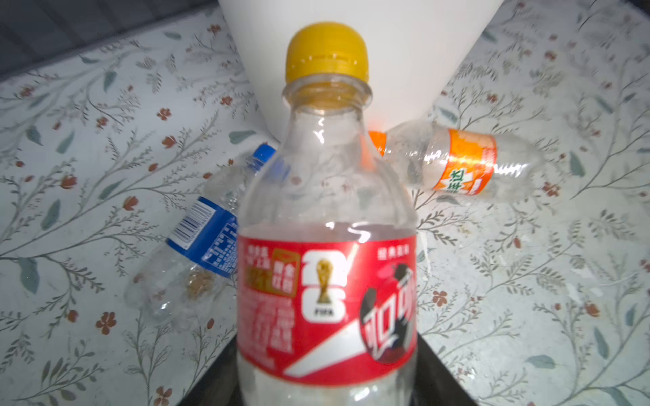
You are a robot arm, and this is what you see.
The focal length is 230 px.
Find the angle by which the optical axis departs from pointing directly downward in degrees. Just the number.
21

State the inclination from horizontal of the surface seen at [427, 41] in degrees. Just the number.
89

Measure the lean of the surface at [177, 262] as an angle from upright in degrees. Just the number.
82

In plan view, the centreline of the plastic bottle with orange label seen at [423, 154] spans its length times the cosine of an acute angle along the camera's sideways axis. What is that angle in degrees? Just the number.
15

